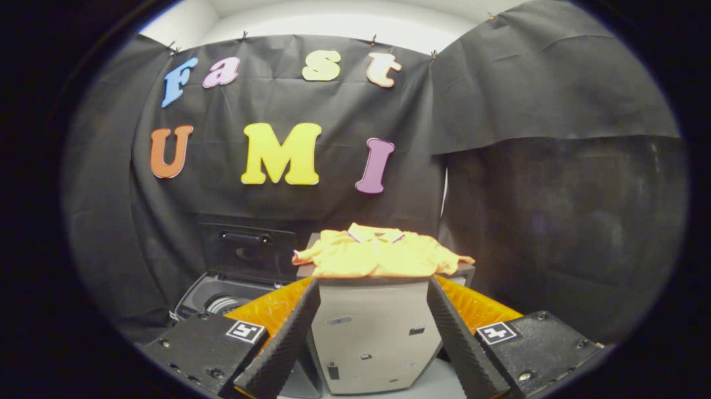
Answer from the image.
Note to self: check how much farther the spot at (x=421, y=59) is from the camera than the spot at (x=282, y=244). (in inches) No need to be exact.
12 in
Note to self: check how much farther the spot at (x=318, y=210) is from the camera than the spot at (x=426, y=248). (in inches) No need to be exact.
18 in
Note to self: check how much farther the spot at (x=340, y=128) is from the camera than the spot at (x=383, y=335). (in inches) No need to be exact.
20 in
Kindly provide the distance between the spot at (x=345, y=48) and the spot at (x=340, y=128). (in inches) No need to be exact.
23 in
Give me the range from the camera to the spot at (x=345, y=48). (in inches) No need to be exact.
34 in
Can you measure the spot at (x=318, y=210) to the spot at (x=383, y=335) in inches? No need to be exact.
27 in
